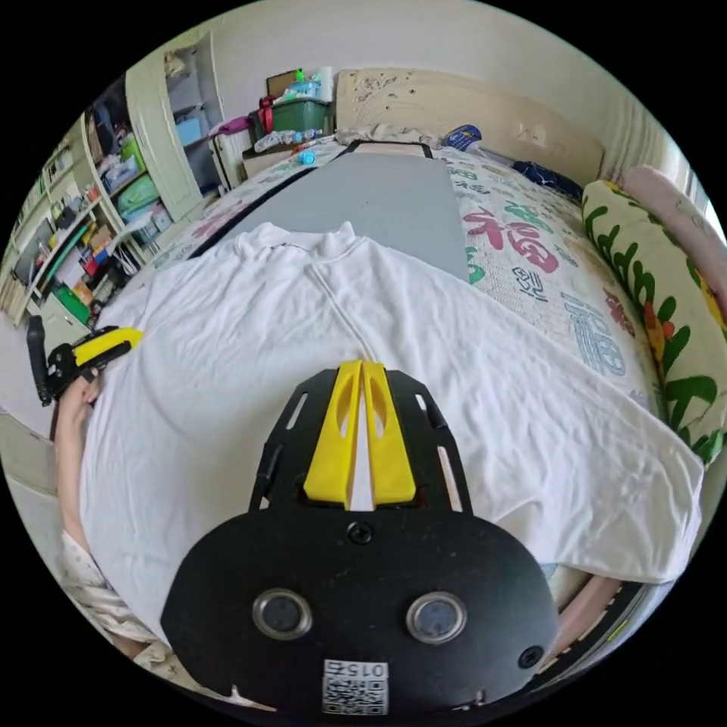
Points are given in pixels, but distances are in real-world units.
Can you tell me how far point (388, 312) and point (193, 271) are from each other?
0.41 m

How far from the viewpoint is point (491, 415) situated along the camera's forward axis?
0.21 meters

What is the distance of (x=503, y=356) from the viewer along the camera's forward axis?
0.24 metres

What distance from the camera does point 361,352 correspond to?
22.1 centimetres

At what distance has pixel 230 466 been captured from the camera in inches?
6.91

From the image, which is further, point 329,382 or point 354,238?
point 354,238

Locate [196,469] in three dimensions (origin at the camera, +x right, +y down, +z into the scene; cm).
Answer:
(-18.2, 11.3, 17.2)

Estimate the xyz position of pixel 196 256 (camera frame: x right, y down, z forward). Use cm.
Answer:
(-40.9, -26.9, 39.4)

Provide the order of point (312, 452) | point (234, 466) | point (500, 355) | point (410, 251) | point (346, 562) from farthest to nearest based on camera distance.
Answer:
point (410, 251)
point (500, 355)
point (234, 466)
point (312, 452)
point (346, 562)

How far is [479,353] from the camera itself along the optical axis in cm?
24.5

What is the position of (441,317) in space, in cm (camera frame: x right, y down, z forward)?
(10.2, -6.0, 26.6)

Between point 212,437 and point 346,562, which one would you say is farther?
point 212,437

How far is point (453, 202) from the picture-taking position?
1.483 feet

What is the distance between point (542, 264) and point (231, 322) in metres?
0.60

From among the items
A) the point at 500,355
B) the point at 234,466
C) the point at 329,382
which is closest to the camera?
the point at 329,382

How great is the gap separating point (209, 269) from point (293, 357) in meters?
0.30

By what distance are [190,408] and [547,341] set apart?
49.7 centimetres

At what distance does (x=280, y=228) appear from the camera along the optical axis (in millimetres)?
357

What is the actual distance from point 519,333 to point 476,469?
199mm

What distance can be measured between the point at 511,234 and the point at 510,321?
311 mm

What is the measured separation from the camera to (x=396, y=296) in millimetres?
247

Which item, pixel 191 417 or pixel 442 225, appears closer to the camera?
pixel 191 417

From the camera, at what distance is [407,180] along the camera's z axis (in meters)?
0.53
